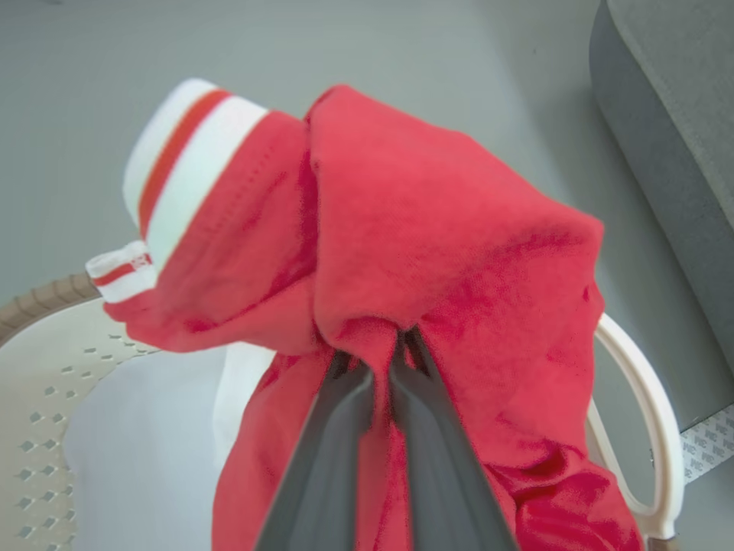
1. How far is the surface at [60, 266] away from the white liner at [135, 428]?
0.170m
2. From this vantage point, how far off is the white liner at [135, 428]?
0.213m
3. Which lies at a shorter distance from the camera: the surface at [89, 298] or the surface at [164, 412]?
The surface at [89, 298]
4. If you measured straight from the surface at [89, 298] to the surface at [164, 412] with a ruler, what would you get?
0.096m
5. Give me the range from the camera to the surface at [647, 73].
0.317m
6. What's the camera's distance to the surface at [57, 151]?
0.329m
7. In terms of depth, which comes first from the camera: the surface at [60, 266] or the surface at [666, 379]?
The surface at [60, 266]
